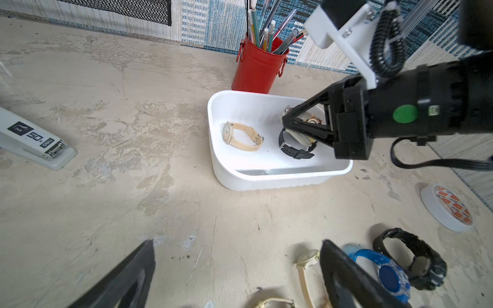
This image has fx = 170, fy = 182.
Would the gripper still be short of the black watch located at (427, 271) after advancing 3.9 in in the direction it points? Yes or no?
No.
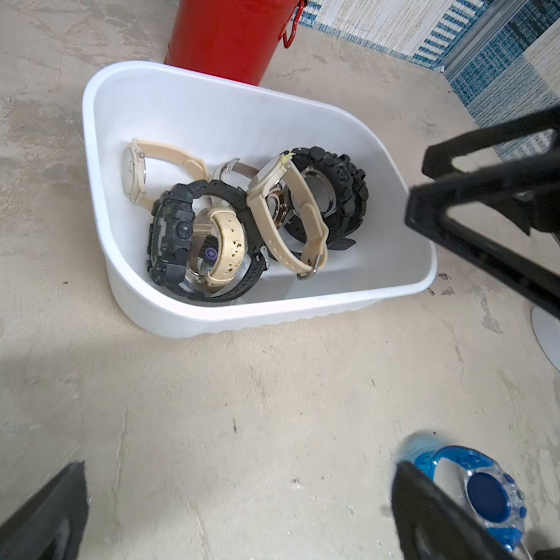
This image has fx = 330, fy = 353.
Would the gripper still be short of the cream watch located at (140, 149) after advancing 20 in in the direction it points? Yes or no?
No.
